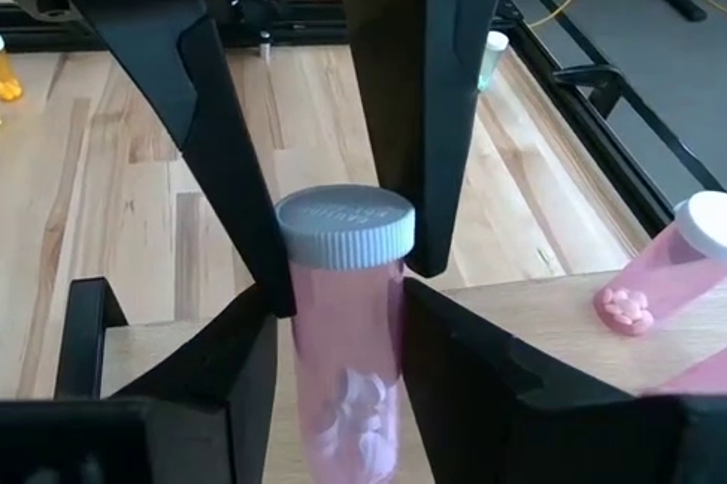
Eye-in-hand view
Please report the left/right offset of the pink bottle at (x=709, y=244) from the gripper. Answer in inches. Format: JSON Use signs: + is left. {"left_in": -4.7}
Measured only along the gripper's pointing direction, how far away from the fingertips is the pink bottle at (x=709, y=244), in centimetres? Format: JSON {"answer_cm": 4.1}
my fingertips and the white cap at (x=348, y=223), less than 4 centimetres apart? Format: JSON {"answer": true}
